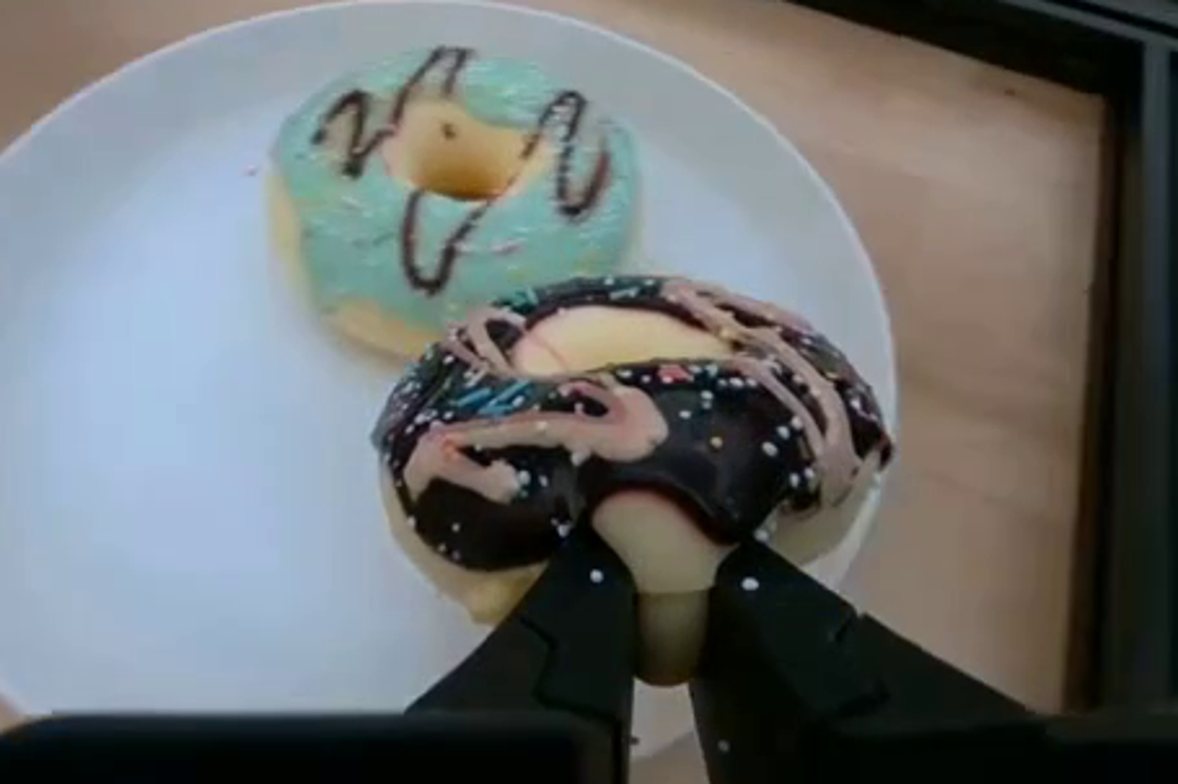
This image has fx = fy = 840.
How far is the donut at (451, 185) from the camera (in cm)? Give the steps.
Physical span ≈ 8.3 cm
Opposite edges: (289, 254), (611, 119)
Span in the image = √((611 - 289)² + (254 - 119)²) = 349 px
Distance from the camera = focal length · physical span / span in the image = 840 · 8.3 / 349 = 20.0 cm
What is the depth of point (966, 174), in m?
0.25
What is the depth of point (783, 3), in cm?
29.3
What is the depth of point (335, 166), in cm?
18.7
